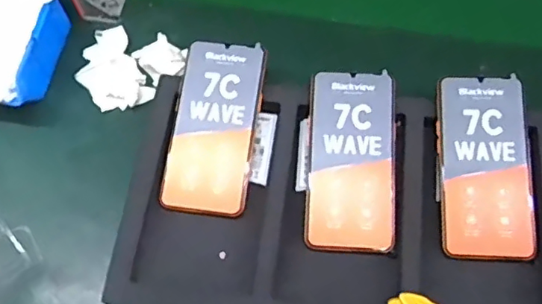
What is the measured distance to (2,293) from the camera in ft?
1.530

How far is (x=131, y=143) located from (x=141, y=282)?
5.29 inches

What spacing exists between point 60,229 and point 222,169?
15.4 centimetres

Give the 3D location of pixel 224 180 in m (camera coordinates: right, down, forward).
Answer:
(-0.041, 0.025, 0.483)

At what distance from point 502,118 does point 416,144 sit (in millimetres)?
76

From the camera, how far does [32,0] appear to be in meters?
0.518

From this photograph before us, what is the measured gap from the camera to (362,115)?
488 mm

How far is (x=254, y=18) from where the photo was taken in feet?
1.887

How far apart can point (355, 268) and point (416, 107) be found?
0.521 ft

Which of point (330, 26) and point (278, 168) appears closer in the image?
point (278, 168)

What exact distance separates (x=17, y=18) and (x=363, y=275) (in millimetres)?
395

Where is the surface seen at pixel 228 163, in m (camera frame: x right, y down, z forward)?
(-0.037, 0.010, 0.485)

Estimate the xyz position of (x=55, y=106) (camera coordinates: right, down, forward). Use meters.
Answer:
(-0.215, -0.046, 0.544)

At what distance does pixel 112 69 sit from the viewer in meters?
0.548

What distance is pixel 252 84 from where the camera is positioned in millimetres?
504

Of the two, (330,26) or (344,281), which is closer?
(344,281)

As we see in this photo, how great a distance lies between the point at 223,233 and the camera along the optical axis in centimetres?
47.4

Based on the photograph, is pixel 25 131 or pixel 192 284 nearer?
pixel 192 284

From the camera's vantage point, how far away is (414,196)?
0.471 m

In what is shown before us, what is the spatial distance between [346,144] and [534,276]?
0.185m

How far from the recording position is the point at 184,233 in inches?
18.54
